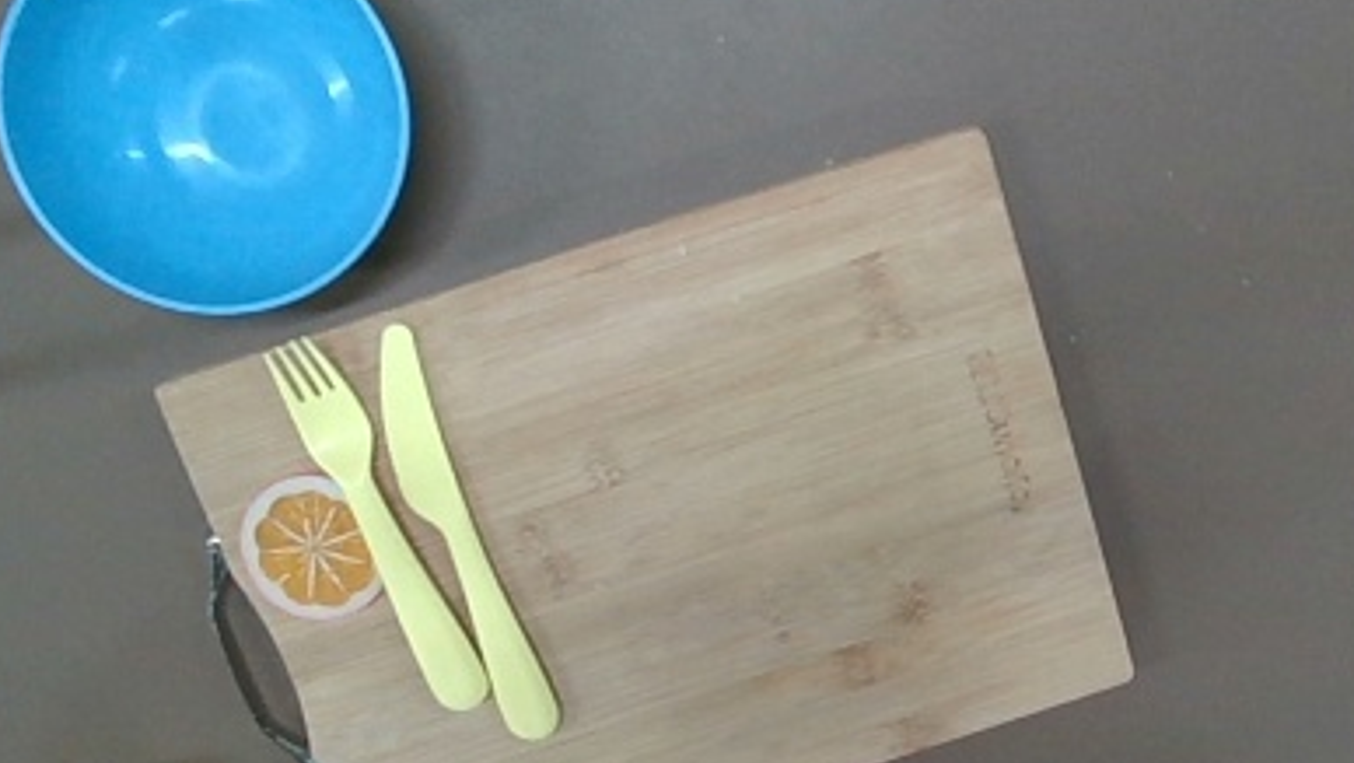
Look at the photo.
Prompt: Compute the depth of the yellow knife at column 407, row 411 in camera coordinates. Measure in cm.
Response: 51.4 centimeters

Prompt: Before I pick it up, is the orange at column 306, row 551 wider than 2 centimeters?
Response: yes

